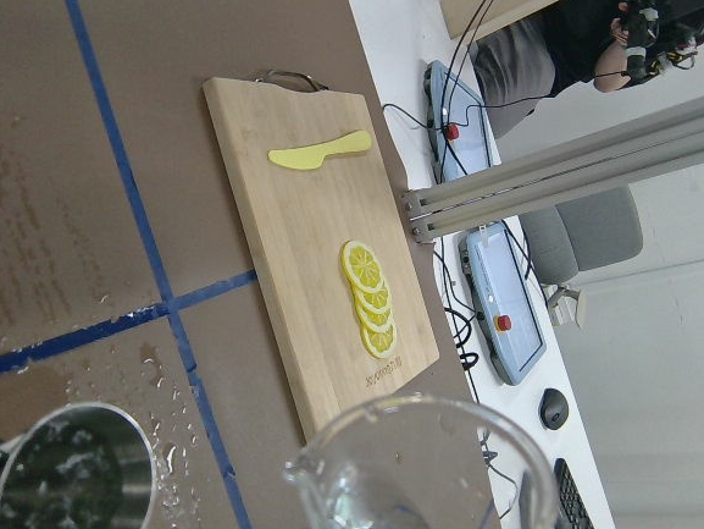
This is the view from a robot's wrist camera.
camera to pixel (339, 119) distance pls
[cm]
Roughly 62.0 cm
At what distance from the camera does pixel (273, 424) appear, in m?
Roughly 0.474 m
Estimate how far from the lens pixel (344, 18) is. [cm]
Roughly 71.1 cm
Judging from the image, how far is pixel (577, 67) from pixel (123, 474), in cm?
Roughly 165.3 cm
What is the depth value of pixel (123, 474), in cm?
Roughly 18.2 cm
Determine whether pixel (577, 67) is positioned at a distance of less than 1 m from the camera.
No
